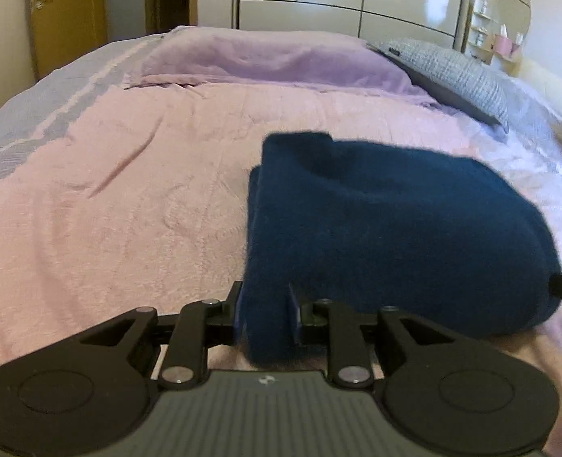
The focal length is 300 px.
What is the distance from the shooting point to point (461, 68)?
57.1 cm

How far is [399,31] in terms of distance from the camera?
1.679 m

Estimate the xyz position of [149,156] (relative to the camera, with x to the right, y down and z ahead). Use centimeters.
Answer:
(-17.6, -9.6, 37.2)

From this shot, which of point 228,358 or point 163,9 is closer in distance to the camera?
point 228,358

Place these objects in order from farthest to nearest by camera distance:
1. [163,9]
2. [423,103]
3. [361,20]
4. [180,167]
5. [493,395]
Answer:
[163,9] > [361,20] > [423,103] > [180,167] > [493,395]

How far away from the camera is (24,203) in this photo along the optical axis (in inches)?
9.61

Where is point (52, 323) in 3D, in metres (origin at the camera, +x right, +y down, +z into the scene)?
(-0.148, 0.065, 0.150)

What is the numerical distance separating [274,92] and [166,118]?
22.1 centimetres

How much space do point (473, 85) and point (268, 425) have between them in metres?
0.780

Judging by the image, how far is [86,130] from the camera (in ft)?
1.340

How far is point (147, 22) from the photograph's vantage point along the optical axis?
226.5 centimetres

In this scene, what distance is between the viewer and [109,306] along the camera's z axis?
170 mm

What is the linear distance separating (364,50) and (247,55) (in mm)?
296

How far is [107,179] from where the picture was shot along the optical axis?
31.0 centimetres

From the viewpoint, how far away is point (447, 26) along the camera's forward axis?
1598mm

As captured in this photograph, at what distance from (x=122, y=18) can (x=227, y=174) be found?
3.123 meters

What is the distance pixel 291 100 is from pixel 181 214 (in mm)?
384

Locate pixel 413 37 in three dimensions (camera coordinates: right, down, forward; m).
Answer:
(0.964, -1.338, 1.697)

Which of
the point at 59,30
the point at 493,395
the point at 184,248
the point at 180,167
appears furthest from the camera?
the point at 59,30

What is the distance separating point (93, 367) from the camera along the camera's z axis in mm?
56

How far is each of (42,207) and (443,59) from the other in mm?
838

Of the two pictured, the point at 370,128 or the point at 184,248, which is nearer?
the point at 184,248

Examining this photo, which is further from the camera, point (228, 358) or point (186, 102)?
point (186, 102)
